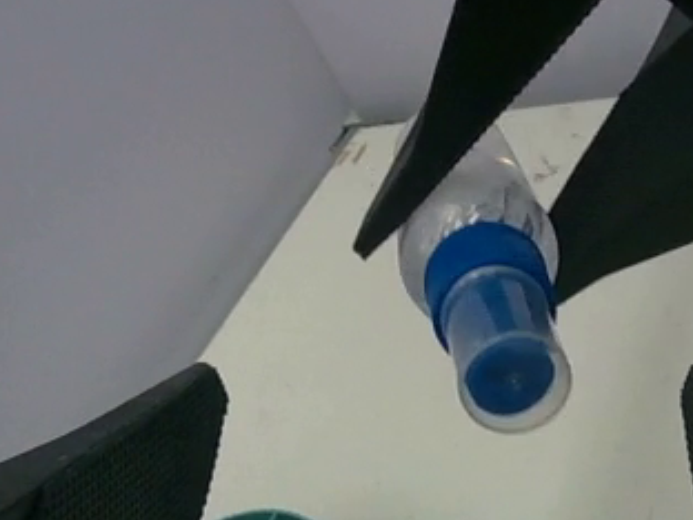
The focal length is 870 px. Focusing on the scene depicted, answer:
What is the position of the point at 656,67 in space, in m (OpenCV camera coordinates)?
(0.067, -0.042, 0.180)

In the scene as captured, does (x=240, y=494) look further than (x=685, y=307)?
Yes

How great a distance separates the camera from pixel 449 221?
0.158 metres

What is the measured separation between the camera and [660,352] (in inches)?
20.25

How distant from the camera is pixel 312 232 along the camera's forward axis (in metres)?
0.823

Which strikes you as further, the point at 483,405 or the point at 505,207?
the point at 505,207

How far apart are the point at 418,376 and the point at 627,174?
45.2 centimetres

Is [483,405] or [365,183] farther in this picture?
[365,183]

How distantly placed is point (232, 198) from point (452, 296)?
2.376 ft

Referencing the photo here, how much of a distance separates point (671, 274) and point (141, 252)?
44.7cm

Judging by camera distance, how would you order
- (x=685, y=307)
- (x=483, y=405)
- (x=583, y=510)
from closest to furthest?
(x=483, y=405) < (x=583, y=510) < (x=685, y=307)

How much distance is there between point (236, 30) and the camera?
86.4 cm

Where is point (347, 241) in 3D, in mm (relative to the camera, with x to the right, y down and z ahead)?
(3, -16, 780)

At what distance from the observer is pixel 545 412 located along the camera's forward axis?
12.4 centimetres

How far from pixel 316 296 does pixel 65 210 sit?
207 millimetres

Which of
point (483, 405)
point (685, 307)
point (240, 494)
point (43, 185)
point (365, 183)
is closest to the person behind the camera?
point (483, 405)

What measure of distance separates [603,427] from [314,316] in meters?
0.293

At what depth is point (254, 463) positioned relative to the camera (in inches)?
24.88

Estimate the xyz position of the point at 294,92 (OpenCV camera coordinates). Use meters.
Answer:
(-0.051, -0.173, 0.920)

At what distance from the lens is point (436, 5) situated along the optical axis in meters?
0.832

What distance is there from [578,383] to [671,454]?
0.085m

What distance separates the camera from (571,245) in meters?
0.173

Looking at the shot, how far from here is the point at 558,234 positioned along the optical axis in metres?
0.181
